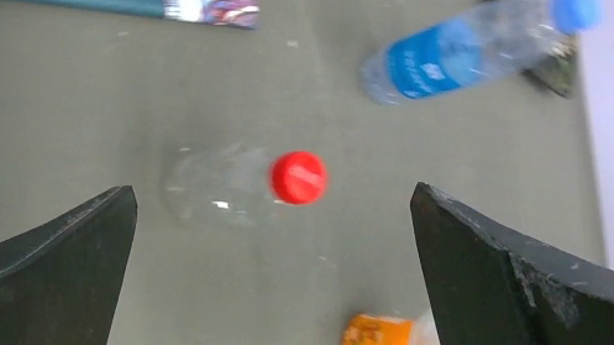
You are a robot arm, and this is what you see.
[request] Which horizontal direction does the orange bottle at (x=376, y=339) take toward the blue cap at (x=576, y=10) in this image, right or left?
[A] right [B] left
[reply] [A] right
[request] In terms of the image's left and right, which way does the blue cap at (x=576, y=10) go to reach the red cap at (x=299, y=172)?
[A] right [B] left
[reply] [B] left
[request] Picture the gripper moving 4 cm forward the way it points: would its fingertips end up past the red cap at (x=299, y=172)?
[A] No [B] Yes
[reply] [A] No
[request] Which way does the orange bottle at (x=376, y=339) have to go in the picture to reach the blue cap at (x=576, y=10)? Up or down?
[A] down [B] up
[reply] [B] up
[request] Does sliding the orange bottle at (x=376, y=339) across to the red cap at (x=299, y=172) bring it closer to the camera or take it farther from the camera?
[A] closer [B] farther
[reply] [A] closer
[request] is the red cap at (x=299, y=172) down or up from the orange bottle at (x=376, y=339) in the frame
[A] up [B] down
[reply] [A] up
